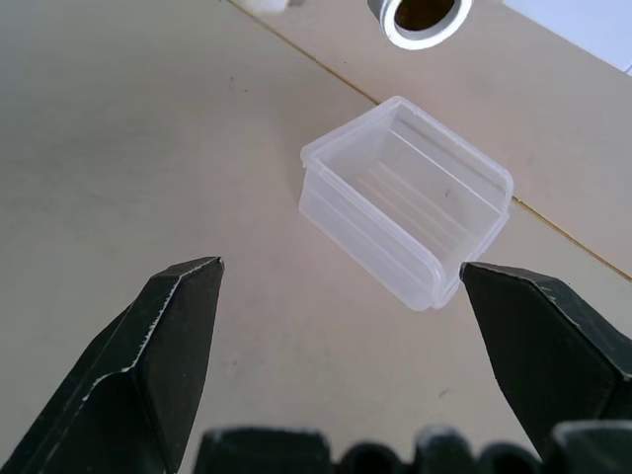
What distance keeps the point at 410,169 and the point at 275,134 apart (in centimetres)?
9.8

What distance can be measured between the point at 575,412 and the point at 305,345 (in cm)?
13.4

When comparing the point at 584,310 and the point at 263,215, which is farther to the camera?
the point at 263,215

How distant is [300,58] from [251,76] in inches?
2.43

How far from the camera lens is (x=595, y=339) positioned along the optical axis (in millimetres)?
62

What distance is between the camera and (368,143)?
0.257 m

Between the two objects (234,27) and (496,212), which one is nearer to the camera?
(496,212)

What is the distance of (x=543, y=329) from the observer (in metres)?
0.071

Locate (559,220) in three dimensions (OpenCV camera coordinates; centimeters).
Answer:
(19.6, -1.3, 30.4)

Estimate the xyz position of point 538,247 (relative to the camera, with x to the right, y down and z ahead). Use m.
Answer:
(0.164, 0.008, 0.278)

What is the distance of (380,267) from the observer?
8.66 inches

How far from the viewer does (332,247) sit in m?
0.229

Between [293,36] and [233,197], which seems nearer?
[233,197]

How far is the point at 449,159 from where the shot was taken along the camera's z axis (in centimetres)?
26.1

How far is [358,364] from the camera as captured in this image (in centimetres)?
18.8

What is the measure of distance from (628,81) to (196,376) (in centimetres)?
71.3

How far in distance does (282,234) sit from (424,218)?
0.322 ft

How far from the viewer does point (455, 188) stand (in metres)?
0.263

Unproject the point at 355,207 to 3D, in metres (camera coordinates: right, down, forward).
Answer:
(0.024, -0.015, 0.208)

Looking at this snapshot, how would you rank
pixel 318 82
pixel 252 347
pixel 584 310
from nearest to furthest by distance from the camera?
pixel 584 310 → pixel 252 347 → pixel 318 82

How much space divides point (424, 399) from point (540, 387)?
0.122 m

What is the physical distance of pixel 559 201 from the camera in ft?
1.049

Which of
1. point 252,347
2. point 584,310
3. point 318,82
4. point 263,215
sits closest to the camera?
point 584,310
